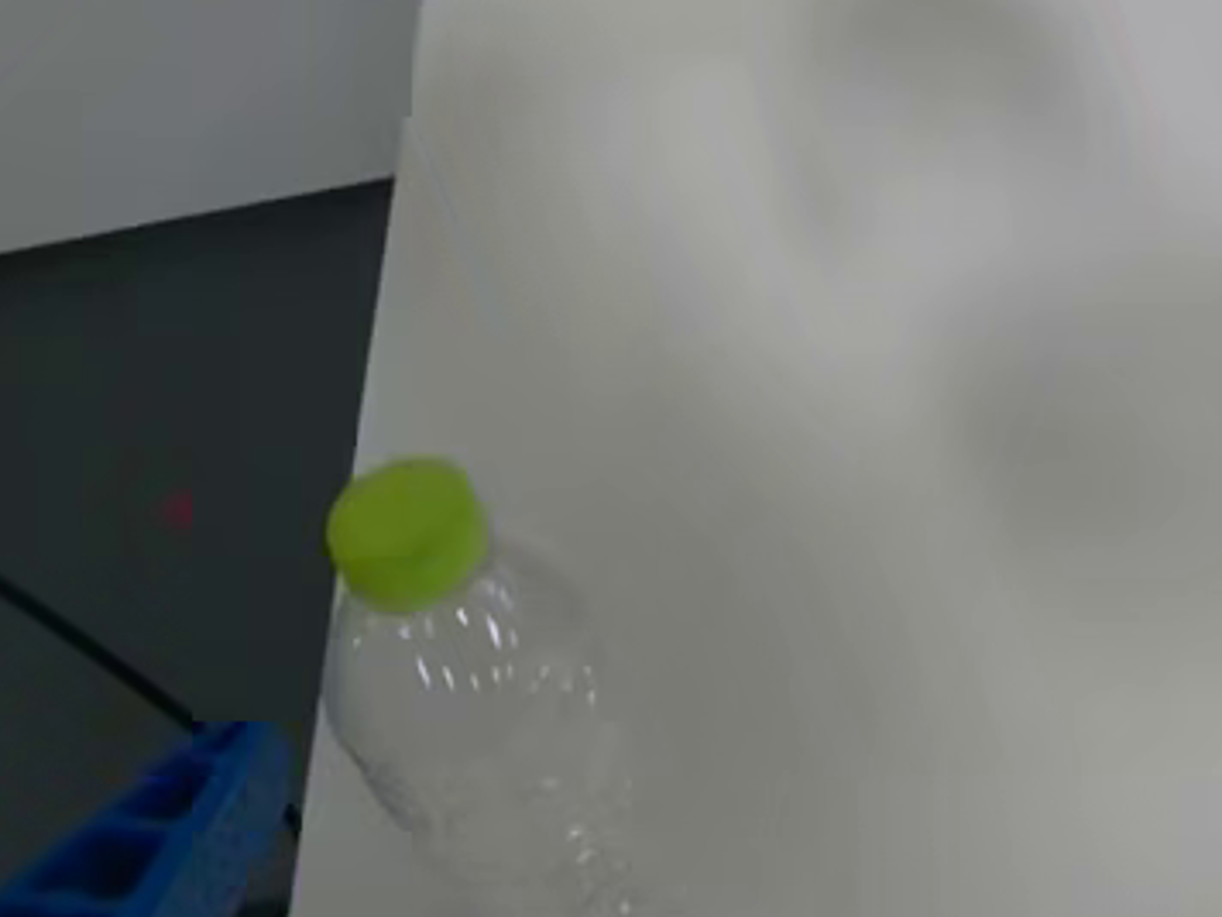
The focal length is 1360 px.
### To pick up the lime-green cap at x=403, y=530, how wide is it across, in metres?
Approximately 0.031 metres.

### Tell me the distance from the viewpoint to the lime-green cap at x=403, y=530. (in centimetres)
I'd say 27.4 centimetres.

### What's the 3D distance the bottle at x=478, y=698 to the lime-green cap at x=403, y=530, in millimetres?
About 41 millimetres.

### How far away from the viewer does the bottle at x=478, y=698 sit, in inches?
Maybe 11.2 inches.

